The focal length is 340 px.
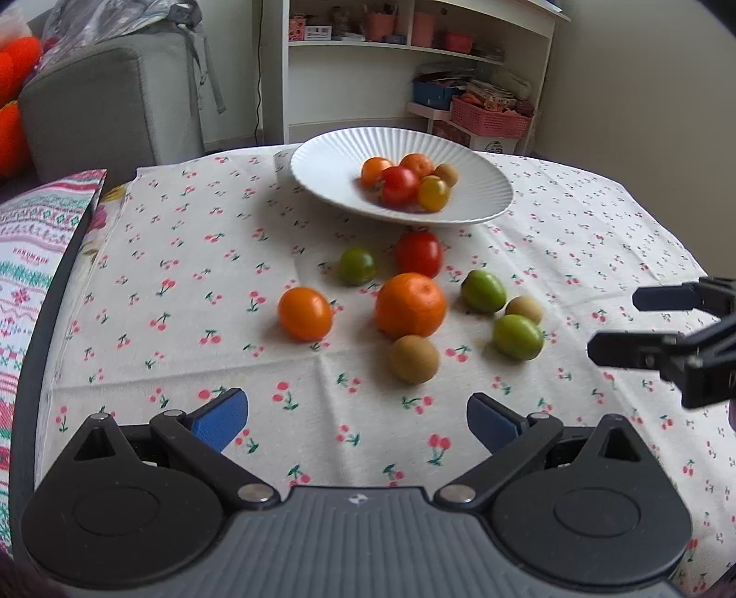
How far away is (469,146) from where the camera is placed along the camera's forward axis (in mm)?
1120

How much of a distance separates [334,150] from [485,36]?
1.34 meters

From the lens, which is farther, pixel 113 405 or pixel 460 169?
pixel 460 169

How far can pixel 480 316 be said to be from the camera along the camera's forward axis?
0.23 m

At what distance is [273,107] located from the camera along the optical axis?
2.775ft

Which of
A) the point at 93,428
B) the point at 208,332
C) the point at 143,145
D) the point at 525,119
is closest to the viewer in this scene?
the point at 93,428

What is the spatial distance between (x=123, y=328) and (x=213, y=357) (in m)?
0.08

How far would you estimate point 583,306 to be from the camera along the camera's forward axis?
24.8 centimetres

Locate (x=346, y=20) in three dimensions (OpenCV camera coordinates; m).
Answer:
(-0.040, -1.005, 0.850)

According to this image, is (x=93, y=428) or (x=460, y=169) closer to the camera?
(x=93, y=428)

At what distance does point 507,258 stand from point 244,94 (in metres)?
1.13

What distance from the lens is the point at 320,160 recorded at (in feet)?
1.02

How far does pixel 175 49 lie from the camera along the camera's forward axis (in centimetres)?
40.0

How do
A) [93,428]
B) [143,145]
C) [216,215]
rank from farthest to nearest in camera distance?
1. [143,145]
2. [216,215]
3. [93,428]

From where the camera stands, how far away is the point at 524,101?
3.330 feet

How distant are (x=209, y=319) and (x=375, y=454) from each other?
136 millimetres

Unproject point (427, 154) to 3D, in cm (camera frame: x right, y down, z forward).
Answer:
(7.9, -18.0, 35.1)

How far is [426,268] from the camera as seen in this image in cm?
23.7

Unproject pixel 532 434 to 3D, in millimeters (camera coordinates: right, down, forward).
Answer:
(48, 33, 81)

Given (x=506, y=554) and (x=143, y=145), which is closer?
(x=506, y=554)

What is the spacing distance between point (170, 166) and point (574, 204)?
1.733ft

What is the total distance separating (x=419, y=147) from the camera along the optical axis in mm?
355

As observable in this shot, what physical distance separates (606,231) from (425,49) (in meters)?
1.03
